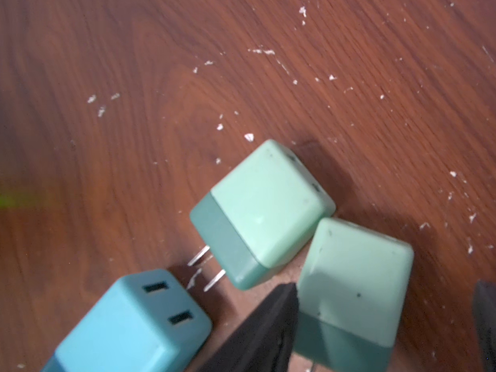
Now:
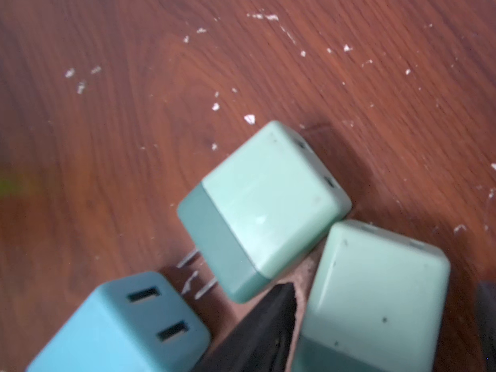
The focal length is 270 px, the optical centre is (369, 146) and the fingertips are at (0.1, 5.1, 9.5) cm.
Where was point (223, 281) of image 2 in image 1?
[229, 271]
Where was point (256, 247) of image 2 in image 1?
[256, 242]
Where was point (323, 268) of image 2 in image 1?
[311, 254]
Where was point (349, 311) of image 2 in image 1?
[330, 288]
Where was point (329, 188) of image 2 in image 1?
[316, 192]
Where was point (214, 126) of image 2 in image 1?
[218, 143]
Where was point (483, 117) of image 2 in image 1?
[443, 133]
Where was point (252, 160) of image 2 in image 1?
[252, 171]
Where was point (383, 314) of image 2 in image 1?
[357, 291]
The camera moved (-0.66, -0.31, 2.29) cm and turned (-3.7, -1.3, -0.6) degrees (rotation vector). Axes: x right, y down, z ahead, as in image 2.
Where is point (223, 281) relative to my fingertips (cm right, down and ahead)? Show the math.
In image 1: (229, 271)
Lens distortion: small
Corrected for the turn = (229, 271) rotated by (3.7, 1.3, 0.6) degrees = (239, 248)
Shift in y = 248 - 281 = -33 px
Pixels from centre = 248 - 146 = 102 px
Depth = (focal length × move down - pixels from centre × move ahead) / shift = (270 × (-0.31) - 102 × 2.29) / (-33) = (-83.7 - 233.58) / (-33) = -317.28 / (-33) = 9.6 cm
Right of the camera ≈ -5.3 cm
Down from the camera ≈ 4.5 cm
From the fingertips = (right, down, depth) - fingertips = (-5.3, 4.5, 9.6) - (0.1, 5.1, 9.5) = (-5.4, -0.6, 0.1) cm
If I closed now, would that point be between the fingertips? no
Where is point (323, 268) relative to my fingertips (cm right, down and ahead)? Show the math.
In image 1: (311, 254)
Lens distortion: small
Corrected for the turn = (311, 254) rotated by (3.7, 1.3, 0.6) degrees = (318, 233)
Shift in y = 233 - 268 = -35 px
Pixels from centre = 233 - 146 = 87 px
Depth = (focal length × move down - pixels from centre × move ahead) / shift = (270 × (-0.31) - 87 × 2.29) / (-35) = (-83.7 - 199.23) / (-35) = -282.93 / (-35) = 8.1 cm
Right of the camera ≈ -1.4 cm
Down from the camera ≈ 3.4 cm
From the fingertips = (right, down, depth) - fingertips = (-1.4, 3.4, 8.1) - (0.1, 5.1, 9.5) = (-1.5, -1.7, -1.4) cm
If I closed now, would that point be between the fingertips? no
